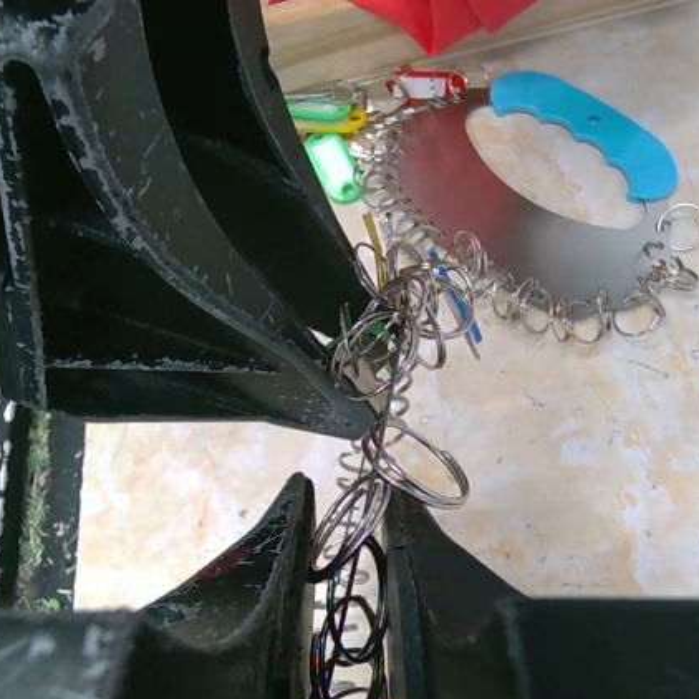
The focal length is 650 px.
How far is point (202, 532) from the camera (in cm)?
31.2
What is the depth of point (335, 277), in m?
0.163
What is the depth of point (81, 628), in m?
0.035
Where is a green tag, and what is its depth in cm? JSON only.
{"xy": [328, 149], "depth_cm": 36.5}
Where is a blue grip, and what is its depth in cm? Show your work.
Position in the image: (630, 148)
Opposite edges: (500, 76), (674, 187)
Apparent span = √((674 − 500)² + (187 − 76)²) = 206 px
True span ≈ 11.6 cm
Distance from the camera = focal length × true span / apparent span = 650 × 11.6 / 206 = 36.6 cm
